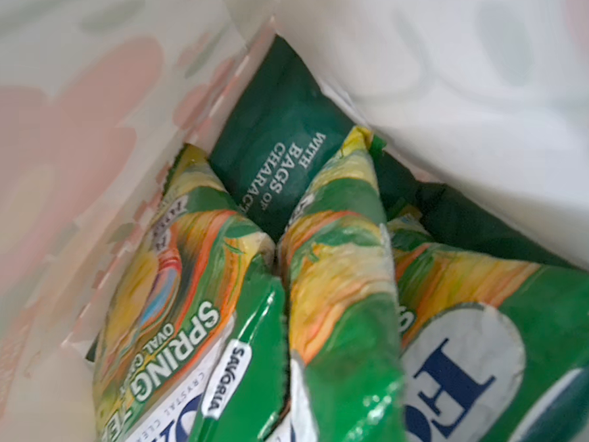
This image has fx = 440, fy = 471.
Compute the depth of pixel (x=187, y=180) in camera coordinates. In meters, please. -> 0.206 m
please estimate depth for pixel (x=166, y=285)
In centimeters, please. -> 17.3 cm
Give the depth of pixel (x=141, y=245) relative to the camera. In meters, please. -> 0.208 m
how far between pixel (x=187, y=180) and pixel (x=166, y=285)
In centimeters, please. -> 5.2 cm
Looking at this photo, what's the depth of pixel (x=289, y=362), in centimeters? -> 12.2 cm
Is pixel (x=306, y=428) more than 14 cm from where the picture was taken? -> No
